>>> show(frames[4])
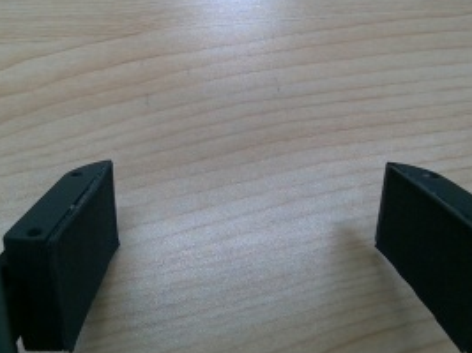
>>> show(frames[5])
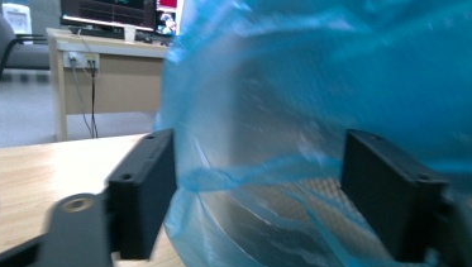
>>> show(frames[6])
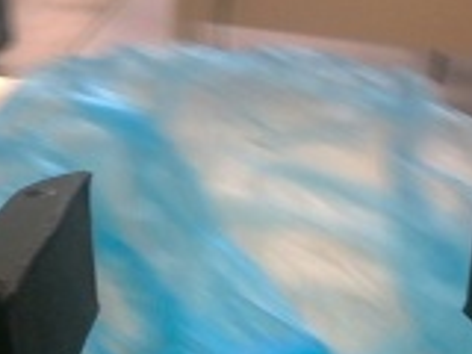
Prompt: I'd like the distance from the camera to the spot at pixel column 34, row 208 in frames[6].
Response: 8.8 cm

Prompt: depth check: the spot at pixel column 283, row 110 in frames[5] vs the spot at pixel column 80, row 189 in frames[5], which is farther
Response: the spot at pixel column 80, row 189 in frames[5]

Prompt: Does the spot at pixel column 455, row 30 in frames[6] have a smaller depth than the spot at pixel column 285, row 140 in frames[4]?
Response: no

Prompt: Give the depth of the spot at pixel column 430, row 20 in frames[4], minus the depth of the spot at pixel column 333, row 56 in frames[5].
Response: 5.7 cm

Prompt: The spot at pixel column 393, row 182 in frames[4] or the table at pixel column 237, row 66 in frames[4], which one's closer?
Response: the spot at pixel column 393, row 182 in frames[4]

